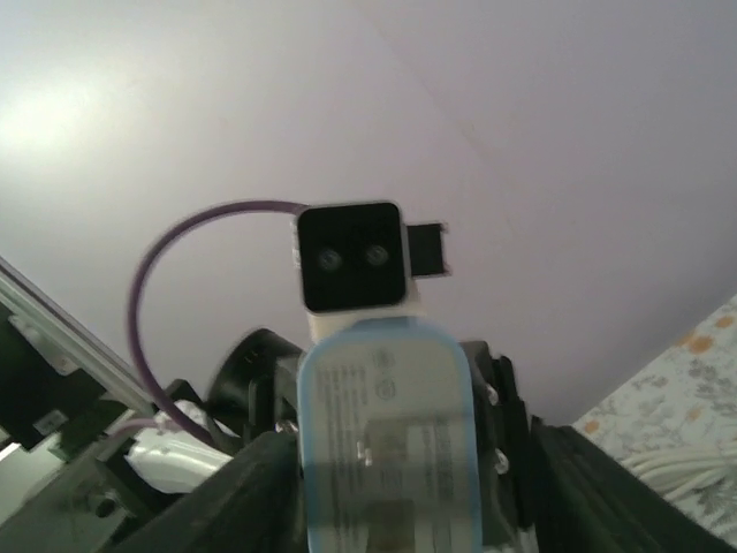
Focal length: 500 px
<question>Is the gap between the camera and the spot at column 698, row 66 smaller than 300 mm? Format: JSON</question>
<answer>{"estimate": false}</answer>
<question>Is the gap between the camera and the spot at column 171, row 149 smaller than 1000 mm? Format: JSON</question>
<answer>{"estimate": true}</answer>
<question>Is the gap between the camera and the spot at column 202, row 460 smaller than 520 mm? Format: JSON</question>
<answer>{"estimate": true}</answer>
<question>Is the gap between the camera and the spot at column 683, row 139 smaller than 430 mm? Format: JSON</question>
<answer>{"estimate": false}</answer>
<question>Is the gap between the camera and the spot at column 411, row 339 smaller than 200 mm? Format: JSON</question>
<answer>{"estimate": true}</answer>
<question>Is the gap between the camera and the spot at column 152, row 530 smaller than 100 mm? Format: JSON</question>
<answer>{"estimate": true}</answer>
<question>Can you estimate how far the spot at column 691, row 361 is from the spot at column 683, row 139 (millimeters)? Format: JSON</question>
<answer>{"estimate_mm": 272}</answer>
